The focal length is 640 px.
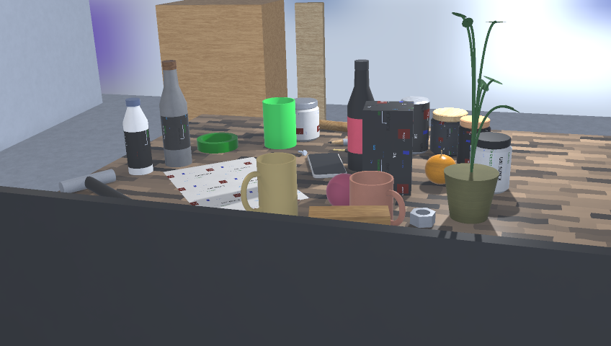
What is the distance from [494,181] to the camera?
3.517 feet

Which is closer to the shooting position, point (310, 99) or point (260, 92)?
point (310, 99)

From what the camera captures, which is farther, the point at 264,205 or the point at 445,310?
the point at 264,205

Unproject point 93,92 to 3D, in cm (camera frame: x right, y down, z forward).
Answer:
(-203.7, -77.1, 617.1)

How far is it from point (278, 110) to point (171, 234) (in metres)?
0.73

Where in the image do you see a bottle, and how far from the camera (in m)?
[174, 120], 1.394 m

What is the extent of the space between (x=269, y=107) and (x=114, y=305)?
2.393 feet

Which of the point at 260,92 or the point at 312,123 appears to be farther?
the point at 260,92

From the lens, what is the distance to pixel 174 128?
1.40m

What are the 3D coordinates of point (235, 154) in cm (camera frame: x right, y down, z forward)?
(-16.5, -4.3, 150.7)

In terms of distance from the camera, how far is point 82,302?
905mm

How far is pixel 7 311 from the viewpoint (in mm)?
957

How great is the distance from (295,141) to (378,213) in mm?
608

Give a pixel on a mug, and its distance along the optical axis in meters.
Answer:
(279, 122), 1.515 meters

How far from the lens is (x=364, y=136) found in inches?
47.39

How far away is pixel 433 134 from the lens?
1.45 metres

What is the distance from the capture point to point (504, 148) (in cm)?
119.5

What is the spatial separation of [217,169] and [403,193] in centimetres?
42.3

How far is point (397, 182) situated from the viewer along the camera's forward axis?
1.22 metres
